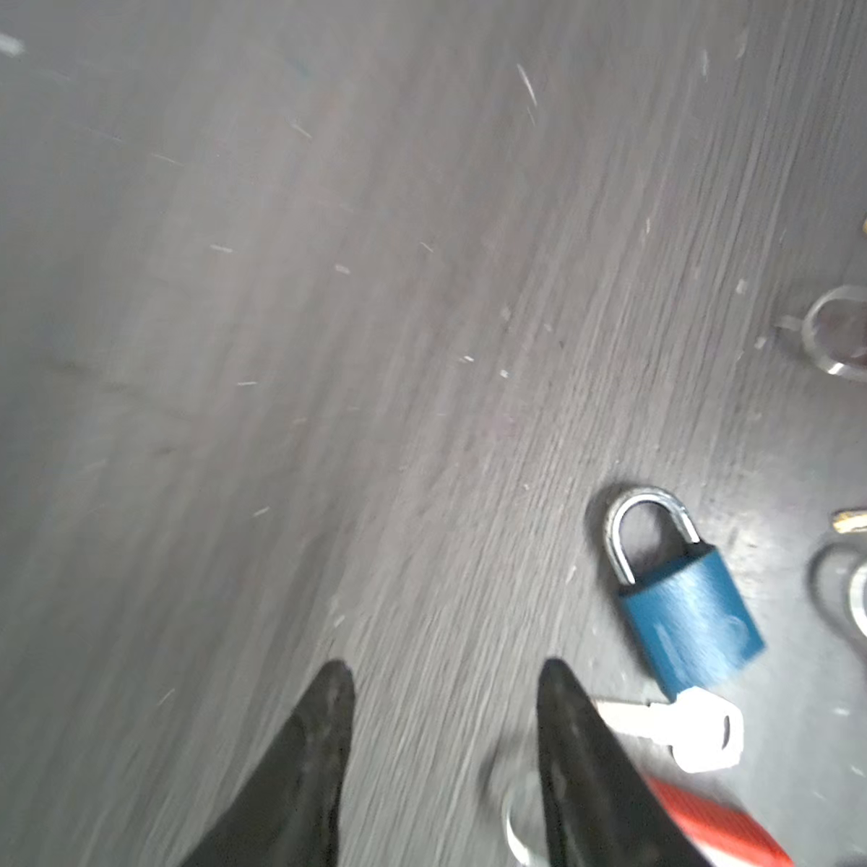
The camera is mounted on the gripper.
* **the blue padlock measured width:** 3.7cm
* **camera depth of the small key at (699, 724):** 16.9cm
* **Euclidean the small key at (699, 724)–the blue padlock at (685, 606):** 4.4cm
